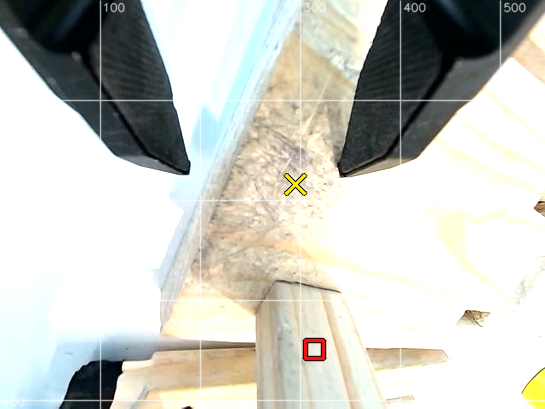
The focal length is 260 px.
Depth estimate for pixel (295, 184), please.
About 0.097 m.

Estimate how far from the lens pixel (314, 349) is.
The camera is 0.095 m from pixel (314, 349).

